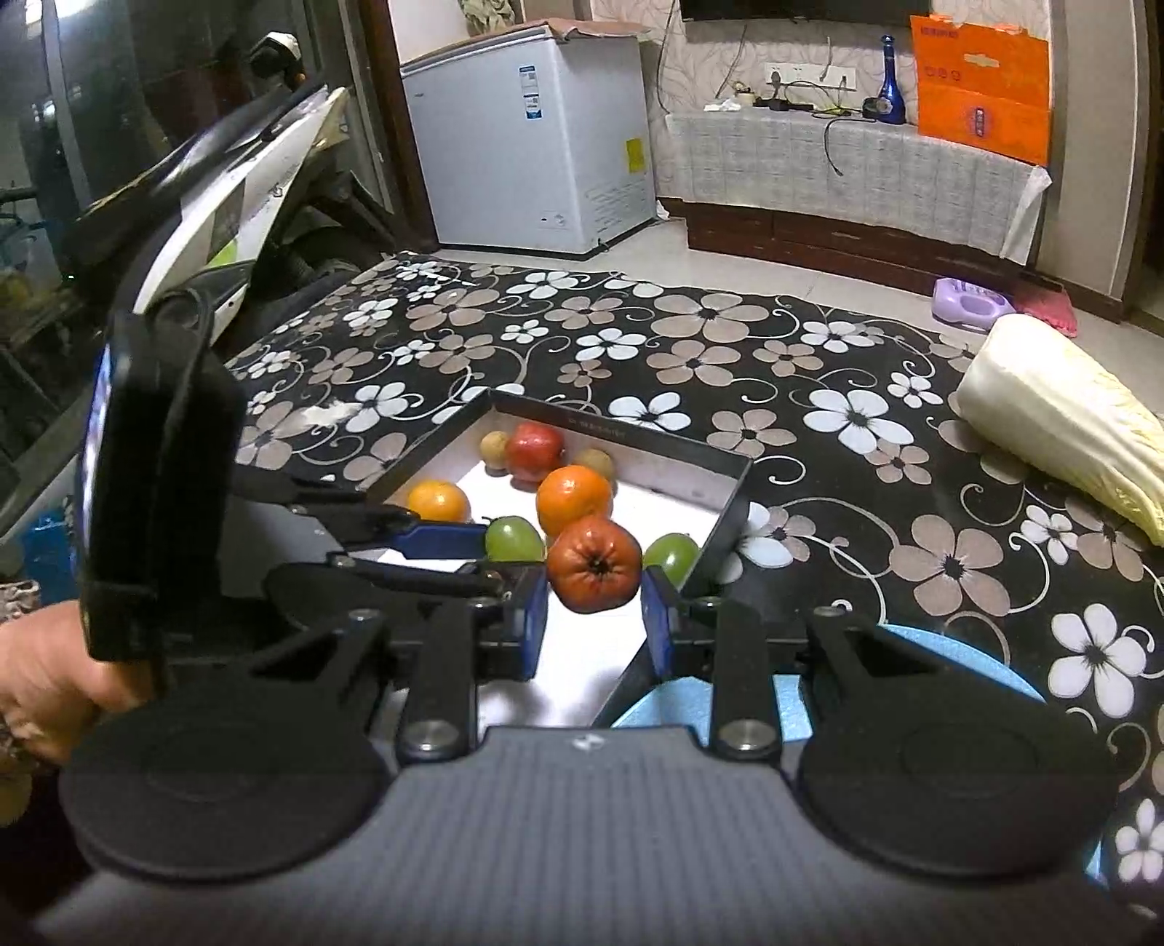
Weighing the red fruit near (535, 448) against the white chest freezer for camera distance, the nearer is the red fruit.
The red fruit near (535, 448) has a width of 3.1 centimetres.
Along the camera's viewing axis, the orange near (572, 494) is 25.4 centimetres out.
